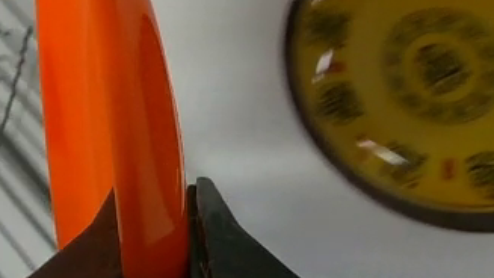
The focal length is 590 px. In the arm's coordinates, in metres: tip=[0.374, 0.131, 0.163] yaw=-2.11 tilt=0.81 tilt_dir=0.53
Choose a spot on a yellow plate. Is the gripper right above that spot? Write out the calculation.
Yellow plate: at (464, 50)
Going straight down, the gripper lands at: (415, 19)
Error right in the picture ≈ 0.022 m
Error up in the picture ≈ -0.009 m
Picture right, in the arm's axes = (cos(yaw), sin(yaw)) = (cos(-2.11), sin(-2.11)) = (-0.513, -0.858)
Picture up, in the arm's axes = (-sin(yaw), cos(yaw)) = (0.858, -0.513)
Move = error right · picture right + error up · picture up = 0.022 · (-0.513, -0.858) + (-0.009) · (0.858, -0.513) = (-0.019, -0.014) m
New position = tip + move = (0.374, 0.131) + (-0.019, -0.014) = (0.355, 0.117) m
Distance to move = √((-0.019)² + (-0.014)²) = 0.024 m
Lined up (within 0.02 m)? 0.024 ≥ 0.02, so no
